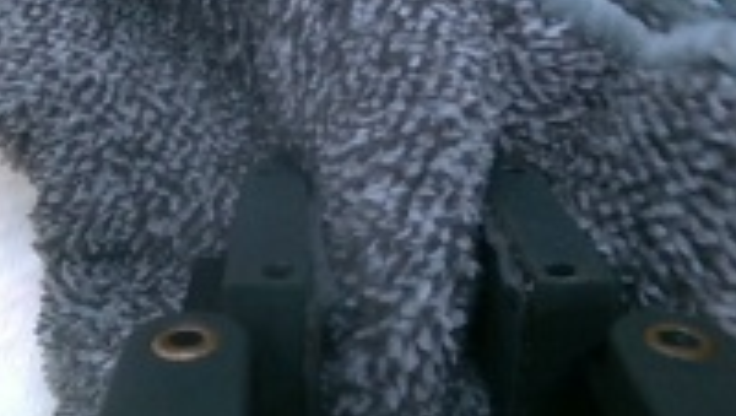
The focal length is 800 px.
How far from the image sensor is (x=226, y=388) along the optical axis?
6.1 centimetres

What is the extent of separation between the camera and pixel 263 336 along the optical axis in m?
0.072

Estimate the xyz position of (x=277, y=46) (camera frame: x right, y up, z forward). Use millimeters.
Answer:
(-11, 19, 91)

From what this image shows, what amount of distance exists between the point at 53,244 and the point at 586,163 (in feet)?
0.212

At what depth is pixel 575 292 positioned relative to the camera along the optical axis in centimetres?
7.1

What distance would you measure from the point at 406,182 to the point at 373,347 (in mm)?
16

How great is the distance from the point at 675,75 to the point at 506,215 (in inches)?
0.89

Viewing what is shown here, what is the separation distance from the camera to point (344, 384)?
0.255 ft

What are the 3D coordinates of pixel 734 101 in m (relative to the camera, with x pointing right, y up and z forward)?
(0.035, 0.010, 0.080)

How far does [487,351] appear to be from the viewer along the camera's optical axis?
0.260ft

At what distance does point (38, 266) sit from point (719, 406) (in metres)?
0.096

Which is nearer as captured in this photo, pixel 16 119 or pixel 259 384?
pixel 259 384

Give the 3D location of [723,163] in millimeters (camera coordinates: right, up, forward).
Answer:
(34, 4, 80)

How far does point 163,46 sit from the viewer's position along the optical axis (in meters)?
0.101

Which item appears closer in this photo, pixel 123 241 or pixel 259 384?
pixel 259 384

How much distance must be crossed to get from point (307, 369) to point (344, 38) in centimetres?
3.5

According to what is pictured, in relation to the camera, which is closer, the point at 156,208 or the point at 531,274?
the point at 531,274

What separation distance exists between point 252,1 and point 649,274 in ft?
0.178

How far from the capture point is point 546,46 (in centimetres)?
9.2

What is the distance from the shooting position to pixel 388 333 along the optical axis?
76 mm

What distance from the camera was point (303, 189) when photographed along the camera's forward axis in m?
0.088
